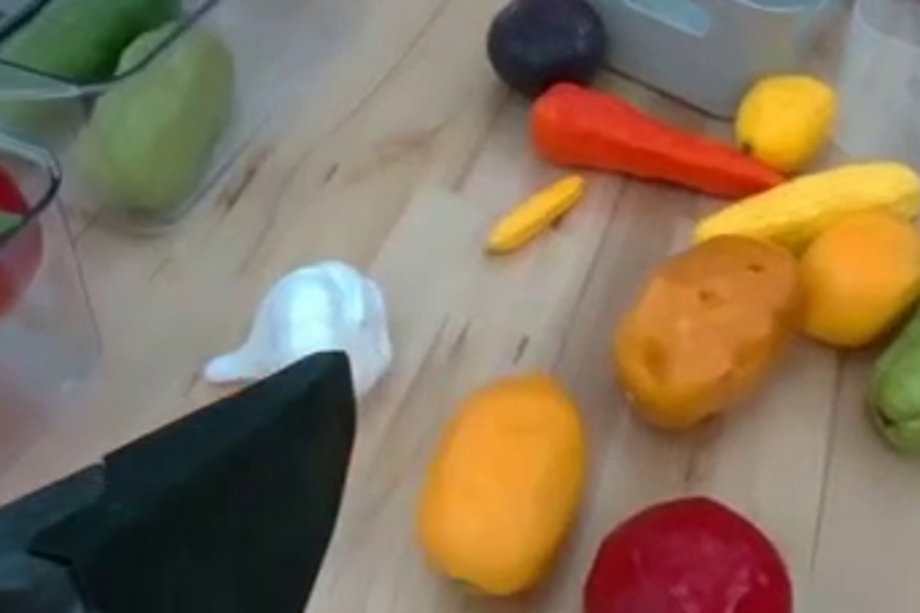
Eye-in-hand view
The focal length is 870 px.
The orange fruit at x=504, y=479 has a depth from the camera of 11 inches.
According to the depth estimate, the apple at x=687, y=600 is 10 inches from the camera.
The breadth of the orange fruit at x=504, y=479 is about 2 inches.
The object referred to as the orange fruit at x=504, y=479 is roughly 3 inches long.
